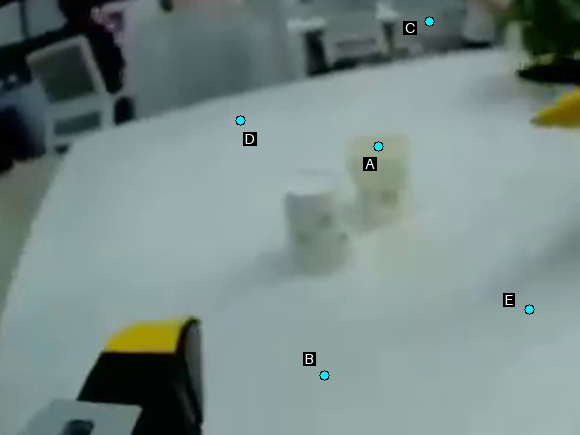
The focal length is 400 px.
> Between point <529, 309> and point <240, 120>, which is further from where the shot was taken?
point <240, 120>
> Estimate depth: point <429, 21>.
~2911mm
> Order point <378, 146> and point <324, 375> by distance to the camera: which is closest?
point <324, 375>
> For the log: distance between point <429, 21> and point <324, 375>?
~3331mm
